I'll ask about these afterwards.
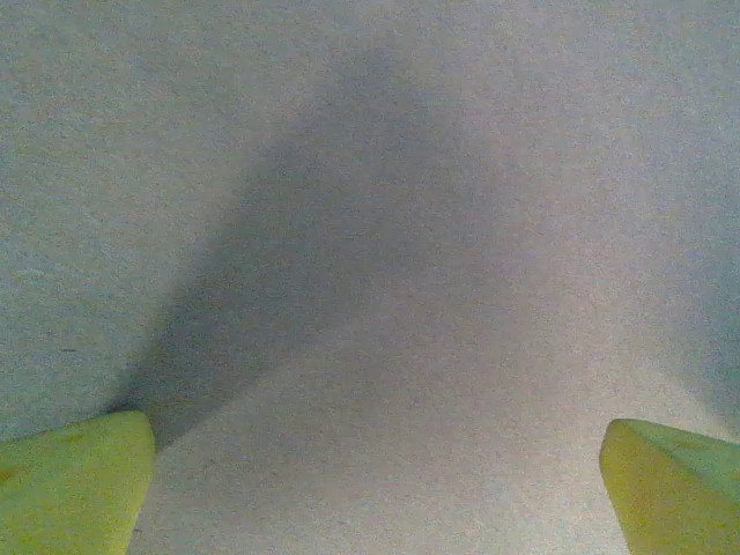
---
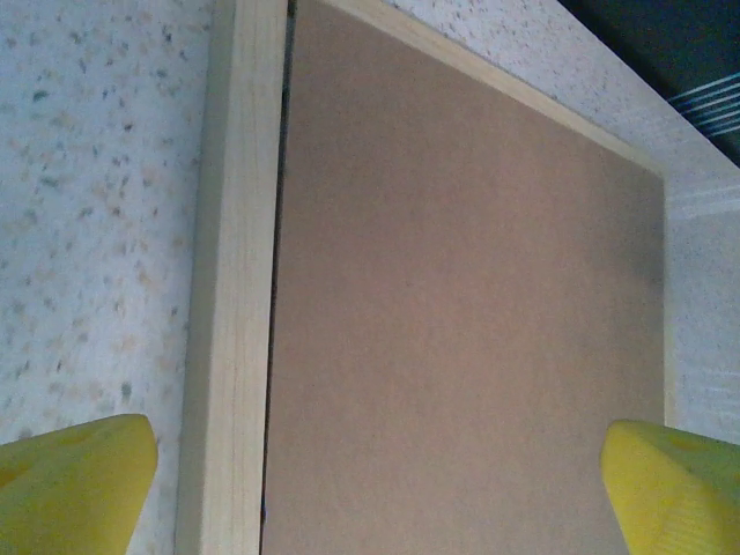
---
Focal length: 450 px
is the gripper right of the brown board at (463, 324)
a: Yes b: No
b

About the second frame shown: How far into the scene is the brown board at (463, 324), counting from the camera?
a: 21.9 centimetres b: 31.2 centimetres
a

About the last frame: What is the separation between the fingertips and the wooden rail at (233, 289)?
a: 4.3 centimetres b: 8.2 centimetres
b

